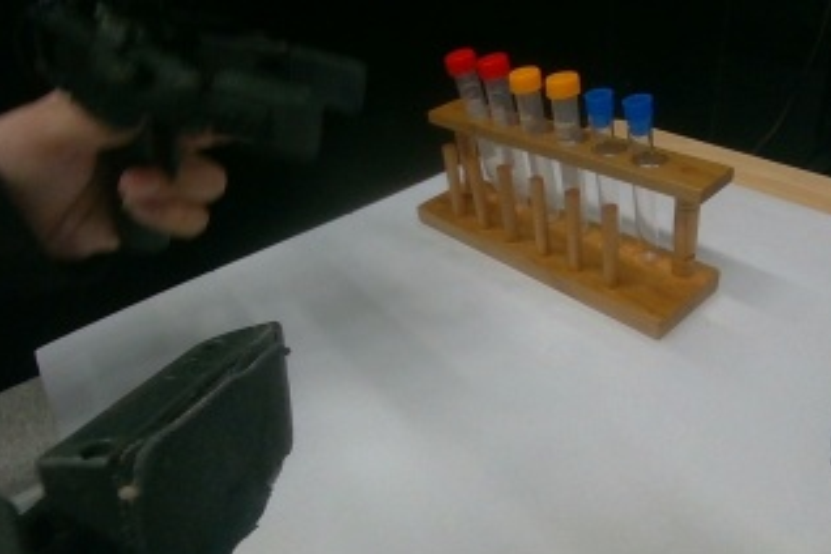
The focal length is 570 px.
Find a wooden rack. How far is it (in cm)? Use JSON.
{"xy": [584, 260], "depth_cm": 38.6}
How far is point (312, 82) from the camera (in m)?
0.30
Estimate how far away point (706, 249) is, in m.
0.41
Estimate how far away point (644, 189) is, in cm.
34.6
